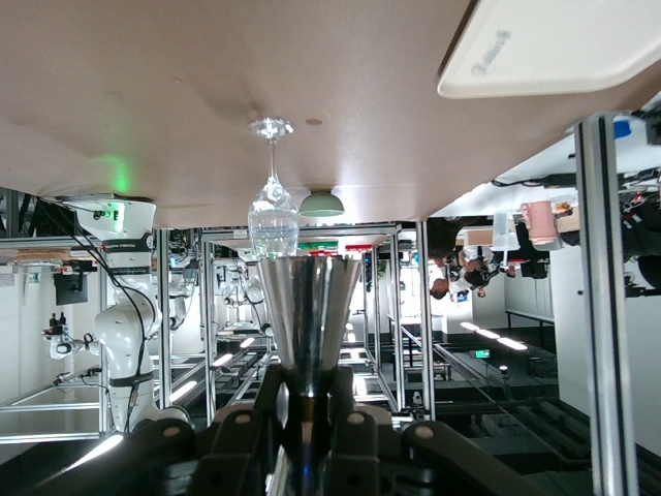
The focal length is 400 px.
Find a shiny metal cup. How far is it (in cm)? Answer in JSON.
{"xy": [308, 289], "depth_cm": 14.1}
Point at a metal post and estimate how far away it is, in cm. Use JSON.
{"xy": [611, 424], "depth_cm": 55.8}
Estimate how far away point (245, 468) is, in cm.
9.0
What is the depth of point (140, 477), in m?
0.10
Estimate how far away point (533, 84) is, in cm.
48.4
